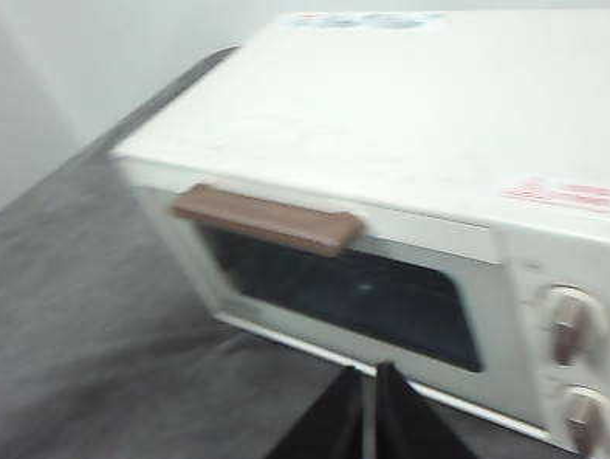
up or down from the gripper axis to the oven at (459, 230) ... Down.
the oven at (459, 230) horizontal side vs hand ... Right.
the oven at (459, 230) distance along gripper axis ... 20.9 cm.
